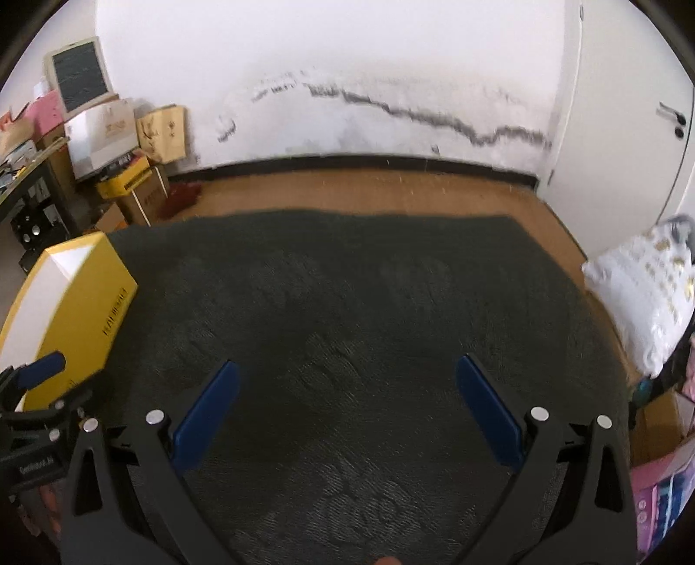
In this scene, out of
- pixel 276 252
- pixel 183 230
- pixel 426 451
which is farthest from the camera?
pixel 183 230

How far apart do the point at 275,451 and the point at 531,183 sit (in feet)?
6.387

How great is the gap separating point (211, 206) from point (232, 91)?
66.6 centimetres

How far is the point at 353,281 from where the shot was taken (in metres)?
0.312

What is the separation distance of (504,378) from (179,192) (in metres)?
1.640

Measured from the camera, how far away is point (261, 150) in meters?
1.364

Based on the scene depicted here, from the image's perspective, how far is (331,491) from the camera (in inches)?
6.58

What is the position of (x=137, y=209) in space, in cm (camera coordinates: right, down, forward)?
(-113.1, -40.3, 105.3)

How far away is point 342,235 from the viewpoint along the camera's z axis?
14.52 inches

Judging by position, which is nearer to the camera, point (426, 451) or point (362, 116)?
point (426, 451)

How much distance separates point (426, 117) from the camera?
3.953 ft

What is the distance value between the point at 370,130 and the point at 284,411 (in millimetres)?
1446

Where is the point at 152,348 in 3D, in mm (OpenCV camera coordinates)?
(-235, 75, 248)

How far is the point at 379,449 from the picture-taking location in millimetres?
192

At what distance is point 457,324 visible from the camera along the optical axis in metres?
0.271

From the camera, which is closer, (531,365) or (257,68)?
(531,365)

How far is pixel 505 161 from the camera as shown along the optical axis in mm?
1328

